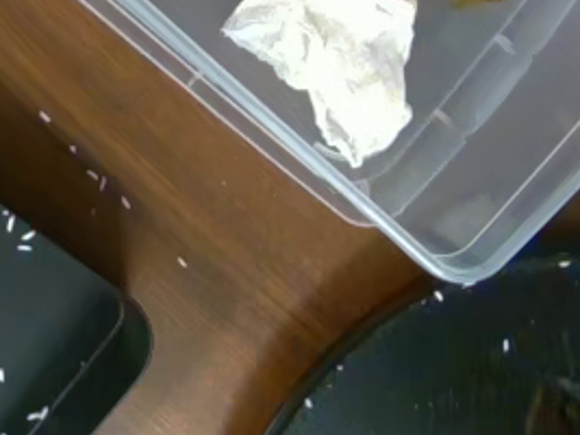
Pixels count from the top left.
Between the point at (522,292) and the point at (481,179), which is nearer the lens? That would be the point at (481,179).
What is the true 3D distance from the point at (481,179) to the point at (344,268)? I need it in millimetres. Roughly is fine. Somewhere around 81 millimeters.
What's the camera's distance to the point at (318,199)? I need it in millimetres. Roughly is fine. Looks like 351 millimeters.
Distance of the point at (398,194) from the lens? I need it in millimetres. Roughly is fine. The depth is 355 millimeters.
